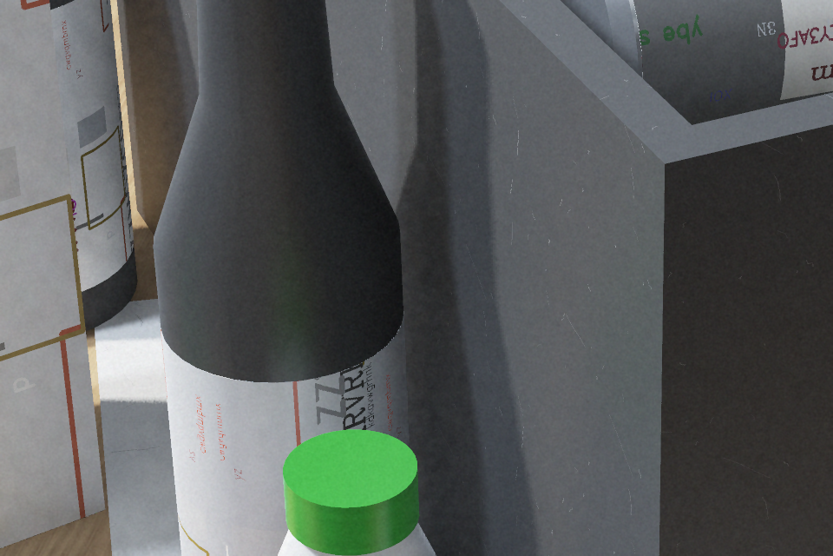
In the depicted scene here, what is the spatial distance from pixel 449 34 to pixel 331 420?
0.102 meters

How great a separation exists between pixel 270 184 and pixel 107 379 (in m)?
0.245

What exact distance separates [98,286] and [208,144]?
0.839ft

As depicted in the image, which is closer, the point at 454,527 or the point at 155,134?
the point at 454,527

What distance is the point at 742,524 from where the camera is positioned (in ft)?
1.989

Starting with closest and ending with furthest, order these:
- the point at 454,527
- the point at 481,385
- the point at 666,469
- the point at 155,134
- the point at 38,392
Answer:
the point at 666,469
the point at 481,385
the point at 454,527
the point at 38,392
the point at 155,134

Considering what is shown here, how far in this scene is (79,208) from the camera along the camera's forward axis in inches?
35.35

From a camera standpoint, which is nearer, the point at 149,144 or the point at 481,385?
the point at 481,385

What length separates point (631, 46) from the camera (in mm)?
656

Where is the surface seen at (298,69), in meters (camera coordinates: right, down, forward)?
(-0.027, -0.048, 0.658)

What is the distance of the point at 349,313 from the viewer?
2.227 ft

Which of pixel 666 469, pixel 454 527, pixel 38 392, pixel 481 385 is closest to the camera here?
pixel 666 469

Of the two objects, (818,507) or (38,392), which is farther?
(38,392)

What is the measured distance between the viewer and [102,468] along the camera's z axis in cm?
85.8

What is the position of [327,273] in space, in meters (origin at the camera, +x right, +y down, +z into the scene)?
(-0.021, -0.001, 0.672)

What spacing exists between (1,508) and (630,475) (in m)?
0.268

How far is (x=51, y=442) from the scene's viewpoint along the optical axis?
0.817 metres

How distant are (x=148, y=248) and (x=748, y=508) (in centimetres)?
40.1

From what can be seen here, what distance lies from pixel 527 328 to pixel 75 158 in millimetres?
280

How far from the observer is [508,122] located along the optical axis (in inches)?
24.68

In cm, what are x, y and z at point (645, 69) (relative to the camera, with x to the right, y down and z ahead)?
(5.2, -4.8, 65.7)

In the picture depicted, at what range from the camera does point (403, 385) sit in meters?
0.711

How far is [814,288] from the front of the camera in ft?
1.910
